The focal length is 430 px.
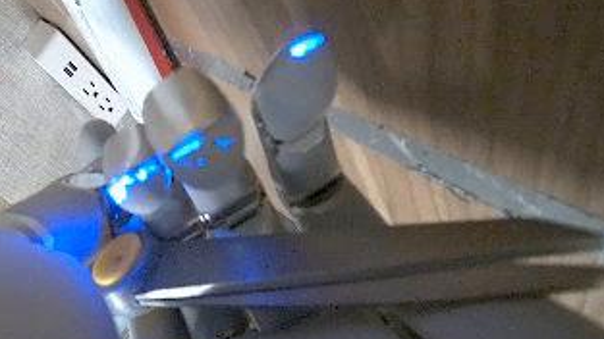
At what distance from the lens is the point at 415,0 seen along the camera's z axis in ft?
0.341

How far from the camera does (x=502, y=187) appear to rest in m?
0.139

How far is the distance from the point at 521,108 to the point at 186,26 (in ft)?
0.449

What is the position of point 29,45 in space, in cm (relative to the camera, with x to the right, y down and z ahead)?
(-33.2, -14.6, 47.8)

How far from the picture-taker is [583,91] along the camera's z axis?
0.318 feet

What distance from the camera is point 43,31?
47.7 centimetres

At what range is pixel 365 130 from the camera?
16.4 cm

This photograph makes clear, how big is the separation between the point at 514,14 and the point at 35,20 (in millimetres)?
563

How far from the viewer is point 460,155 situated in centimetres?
14.1

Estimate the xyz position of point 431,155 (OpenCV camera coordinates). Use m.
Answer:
(0.036, -0.003, 0.150)

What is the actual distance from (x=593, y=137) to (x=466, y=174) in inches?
1.65

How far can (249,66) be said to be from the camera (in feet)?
0.609

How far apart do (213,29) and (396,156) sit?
0.084 m

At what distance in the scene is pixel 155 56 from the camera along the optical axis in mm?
223

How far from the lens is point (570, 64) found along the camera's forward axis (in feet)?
0.308

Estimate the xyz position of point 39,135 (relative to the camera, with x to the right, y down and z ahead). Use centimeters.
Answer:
(-36.1, -4.8, 53.3)
